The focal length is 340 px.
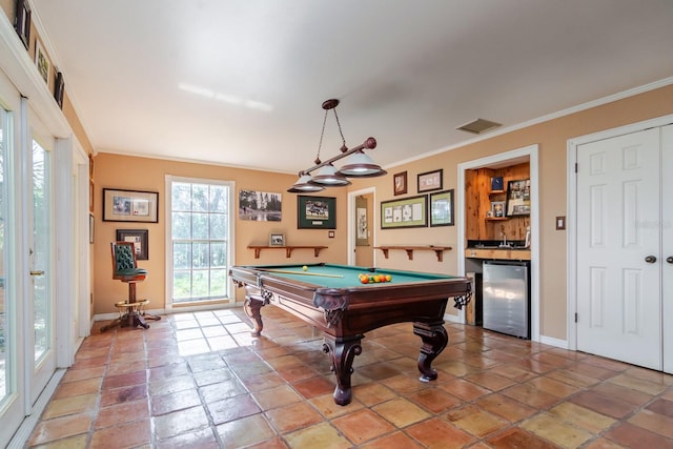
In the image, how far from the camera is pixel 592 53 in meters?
2.41

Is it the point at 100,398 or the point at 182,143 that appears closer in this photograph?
the point at 100,398

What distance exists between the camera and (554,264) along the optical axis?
3.63 meters

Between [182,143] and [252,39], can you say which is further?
[182,143]

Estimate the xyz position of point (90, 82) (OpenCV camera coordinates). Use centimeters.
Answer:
(-206, -119, 287)

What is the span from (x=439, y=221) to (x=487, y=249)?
2.87 ft

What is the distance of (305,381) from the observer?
8.84 ft

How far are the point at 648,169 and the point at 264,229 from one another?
5.11 m

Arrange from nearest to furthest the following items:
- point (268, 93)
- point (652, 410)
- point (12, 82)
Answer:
point (12, 82), point (652, 410), point (268, 93)

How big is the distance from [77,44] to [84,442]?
2.47 metres

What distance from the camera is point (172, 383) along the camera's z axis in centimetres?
265

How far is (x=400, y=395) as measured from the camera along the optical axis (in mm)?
2438

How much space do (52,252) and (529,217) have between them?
500cm

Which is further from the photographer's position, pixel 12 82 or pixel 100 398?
pixel 100 398

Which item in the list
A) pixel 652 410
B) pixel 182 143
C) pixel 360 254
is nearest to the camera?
pixel 652 410

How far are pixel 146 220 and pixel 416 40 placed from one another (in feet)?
15.1

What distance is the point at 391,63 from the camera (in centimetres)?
255

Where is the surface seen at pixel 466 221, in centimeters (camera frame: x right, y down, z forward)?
(175, -4, 461)

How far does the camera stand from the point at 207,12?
1.96 meters

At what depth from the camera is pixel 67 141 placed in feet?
9.73

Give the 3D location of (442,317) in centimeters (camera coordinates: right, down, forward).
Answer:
(86, 75, 278)

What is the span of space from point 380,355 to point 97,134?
4.21 metres

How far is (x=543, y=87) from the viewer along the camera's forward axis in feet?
9.75
